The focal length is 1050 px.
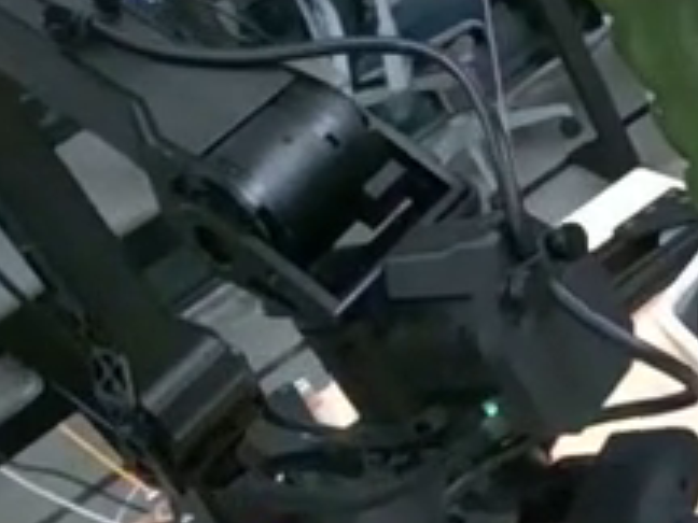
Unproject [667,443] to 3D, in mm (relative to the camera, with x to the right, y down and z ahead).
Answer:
(127, 73, 402)

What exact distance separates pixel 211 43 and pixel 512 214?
153 millimetres

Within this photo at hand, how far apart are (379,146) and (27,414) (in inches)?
30.34

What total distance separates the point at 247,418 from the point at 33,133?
0.21 metres

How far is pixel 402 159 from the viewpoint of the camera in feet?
1.36

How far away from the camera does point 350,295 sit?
0.40 metres

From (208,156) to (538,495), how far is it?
0.618 ft

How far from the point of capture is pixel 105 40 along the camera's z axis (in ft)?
1.48

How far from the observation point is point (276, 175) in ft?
1.29

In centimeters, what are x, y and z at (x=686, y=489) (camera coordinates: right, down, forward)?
(13.5, 9.0, 39.8)

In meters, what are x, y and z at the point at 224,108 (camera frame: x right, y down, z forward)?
(-0.045, -0.057, 0.416)

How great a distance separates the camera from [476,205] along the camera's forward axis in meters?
0.40

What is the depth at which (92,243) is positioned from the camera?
60.4cm

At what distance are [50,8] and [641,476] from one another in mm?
304

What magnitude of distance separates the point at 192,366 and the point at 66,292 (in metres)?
0.09

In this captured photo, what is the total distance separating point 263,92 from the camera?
41.9 cm

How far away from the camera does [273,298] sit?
1.366ft

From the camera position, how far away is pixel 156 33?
452 millimetres
